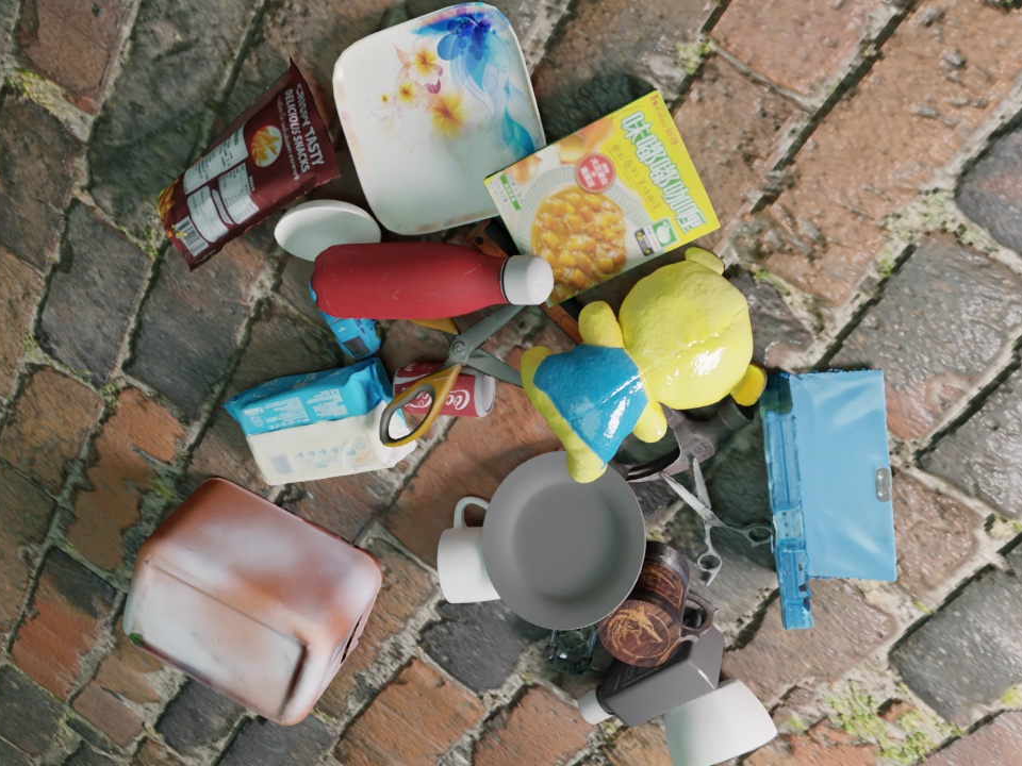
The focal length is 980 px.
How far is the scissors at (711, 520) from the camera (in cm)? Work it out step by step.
Edges: (691, 456), (755, 546)
Actual size across the view: about 11.0 cm
Apparent size = sqrt((755 - 691)^2 + (546 - 456)^2) = 110 px
Distance = focal length * actual size / apparent size = 980 * 11.0 / 110 = 98.0 cm
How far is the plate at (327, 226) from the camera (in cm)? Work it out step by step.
Edges: (276, 241), (369, 214)
Actual size across the view: about 9.6 cm
Apparent size = sqrt((369 - 276)^2 + (241 - 214)^2) = 97 px
Distance = focal length * actual size / apparent size = 980 * 9.6 / 97 = 97.0 cm
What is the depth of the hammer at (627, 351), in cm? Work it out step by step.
Edges: (530, 402), (746, 298)
Actual size across the view: about 23.1 cm
Apparent size = sqrt((746 - 530)^2 + (402 - 298)^2) = 240 px
Distance = focal length * actual size / apparent size = 980 * 23.1 / 240 = 94.3 cm
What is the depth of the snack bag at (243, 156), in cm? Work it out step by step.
Edges: (160, 219), (322, 116)
Actual size across the view: about 18.7 cm
Apparent size = sqrt((322 - 160)^2 + (219 - 116)^2) = 192 px
Distance = focal length * actual size / apparent size = 980 * 18.7 / 192 = 95.4 cm
